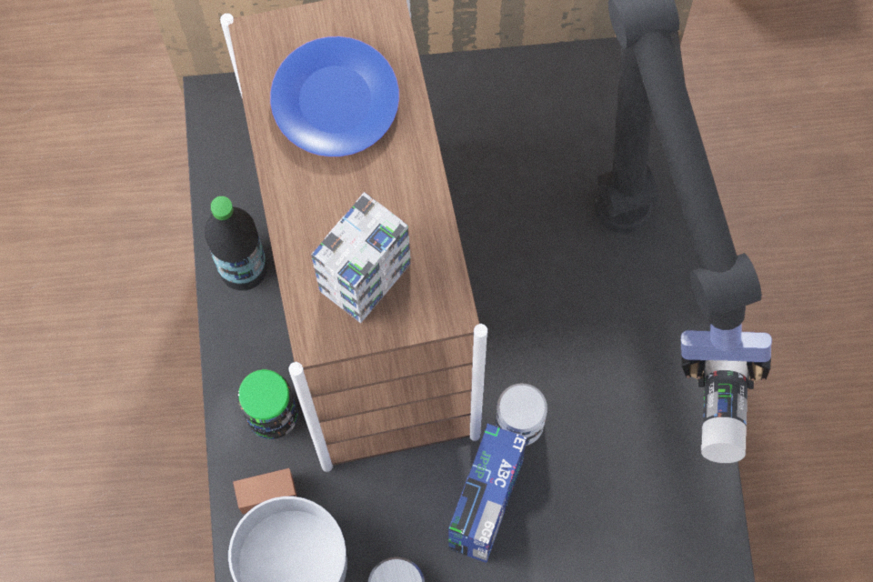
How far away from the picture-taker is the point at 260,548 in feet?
9.669

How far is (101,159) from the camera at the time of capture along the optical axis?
3.884m

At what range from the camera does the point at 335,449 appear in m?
2.978

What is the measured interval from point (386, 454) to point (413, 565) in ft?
0.597

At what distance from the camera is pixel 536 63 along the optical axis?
3165 millimetres

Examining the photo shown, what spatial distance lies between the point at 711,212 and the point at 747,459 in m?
1.268

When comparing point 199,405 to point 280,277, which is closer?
point 280,277

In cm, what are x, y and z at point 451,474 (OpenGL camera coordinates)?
(2.3, -27.8, -298.0)

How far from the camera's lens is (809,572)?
143.61 inches

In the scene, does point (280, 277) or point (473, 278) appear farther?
point (473, 278)

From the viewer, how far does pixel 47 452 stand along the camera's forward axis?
372.2 centimetres

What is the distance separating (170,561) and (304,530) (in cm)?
78.1

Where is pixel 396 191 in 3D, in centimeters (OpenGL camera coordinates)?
(-5.0, 12.4, -244.7)

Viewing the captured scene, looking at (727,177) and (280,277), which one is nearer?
(280,277)

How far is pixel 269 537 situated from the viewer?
9.684ft

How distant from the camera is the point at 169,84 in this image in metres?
3.927

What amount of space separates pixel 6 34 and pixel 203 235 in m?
1.092

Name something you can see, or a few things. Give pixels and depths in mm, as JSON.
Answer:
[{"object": "can", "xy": [522, 411], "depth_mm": 2894}, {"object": "bottle", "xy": [725, 411], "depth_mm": 2716}]
